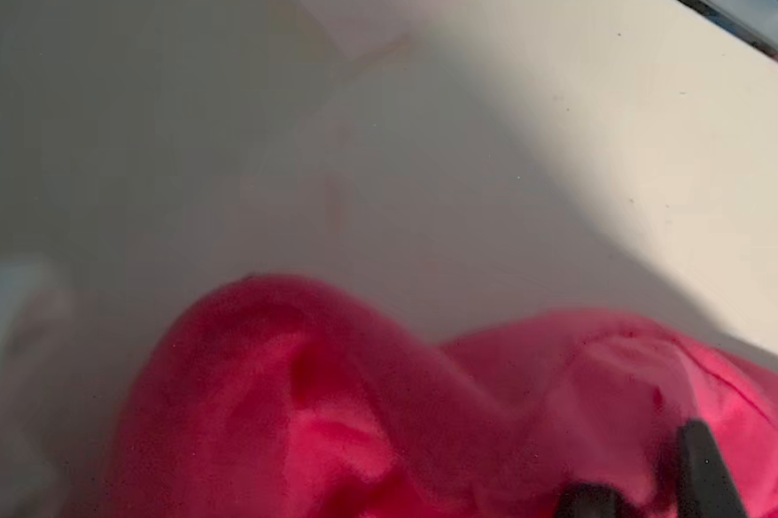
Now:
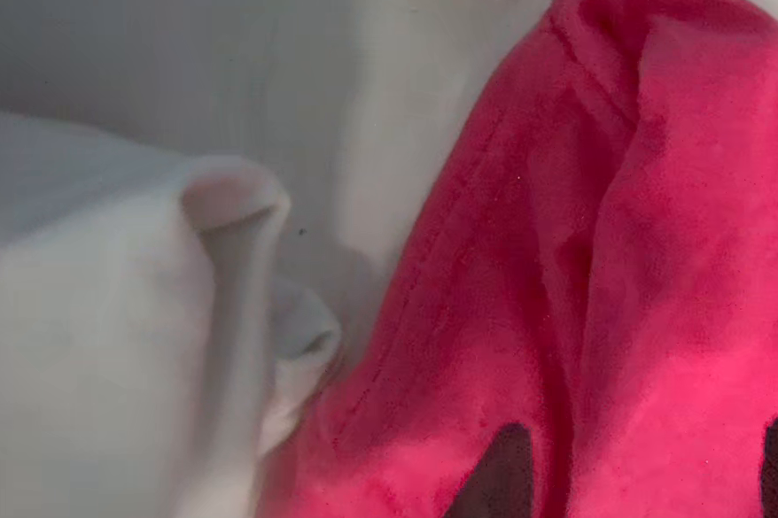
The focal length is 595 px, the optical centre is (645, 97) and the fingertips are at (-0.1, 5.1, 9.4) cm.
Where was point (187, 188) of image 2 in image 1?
[7, 332]
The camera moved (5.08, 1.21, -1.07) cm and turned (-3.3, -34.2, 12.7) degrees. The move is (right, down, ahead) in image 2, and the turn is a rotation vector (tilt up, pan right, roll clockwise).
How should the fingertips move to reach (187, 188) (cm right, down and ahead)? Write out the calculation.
Same point in image 1: (7, 332)
Lens distortion: small
With the camera's turn undone = (7, 332) rotated by (3.3, 34.2, -12.7) degrees = (552, 294)
Shift in x = 552 − 187 = 365 px
Pixels from centre = 552 − 645 = -93 px
Depth = (focal length × move right − pixels from centre × move ahead) / shift = (595 × 5.08 − (-93) × (-1.07)) / 365 = (3022.6 − 99.51) / 365 = 2923.09 / 365 = 8.0 cm
Right of the camera = (x − centre x) × depth / focal length = (187 − 645) × 8.0 / 595 = -6.2 cm
Down from the camera = (y − centre y) × depth / focal length = (188 − 97) × 8.0 / 595 = 1.2 cm
Offset = (right, down, depth) − fingertips = (-6.2, 1.2, 8.0) − (-0.1, 5.1, 9.4) = (-6.1, -3.9, -1.4) cm
If I closed now, would that point be between the fingertips? no
